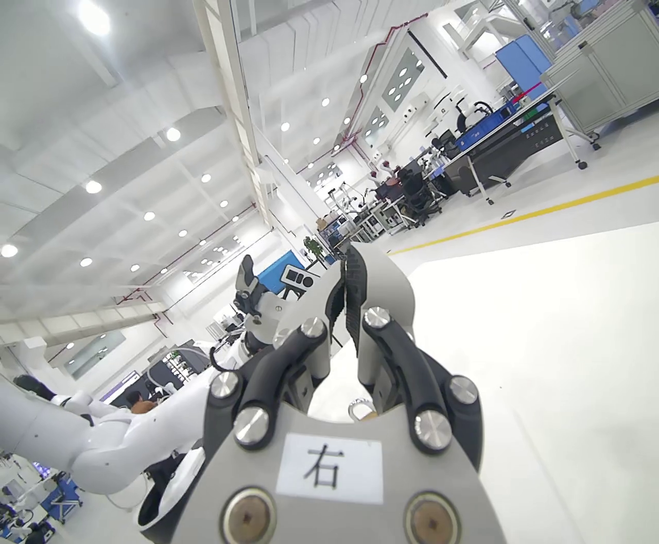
The distance from the camera to pixel (x=385, y=75) is 5.40 meters.
The distance from the camera to pixel (x=272, y=195) is 6.19 meters.
The distance from the camera to pixel (x=472, y=287) is 0.46 meters.
The distance from the camera to pixel (x=93, y=351) is 4.80 meters.
The distance from the camera to pixel (x=380, y=148) is 5.95 meters.
The distance from the camera to pixel (x=339, y=185) is 6.11 meters.
